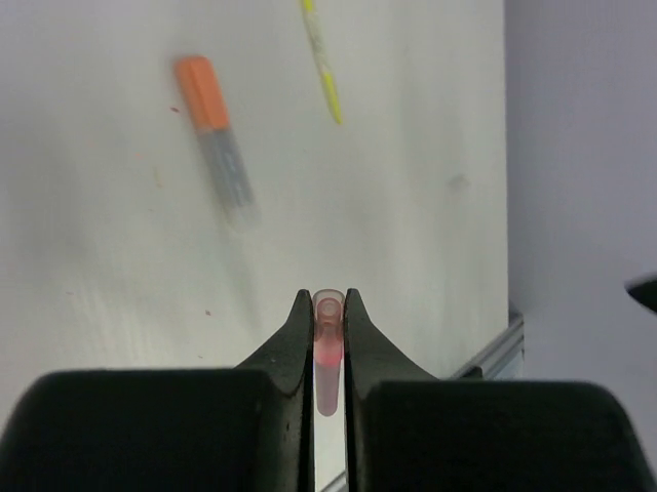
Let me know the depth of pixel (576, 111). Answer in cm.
Its depth is about 64.3 cm.
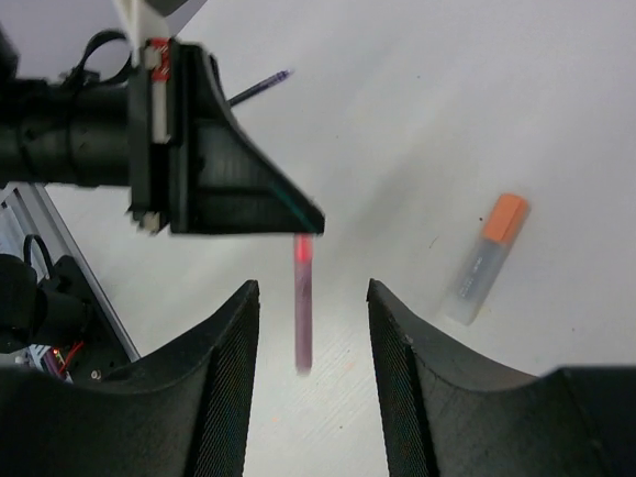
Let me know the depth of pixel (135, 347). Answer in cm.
Its depth is about 48.9 cm.
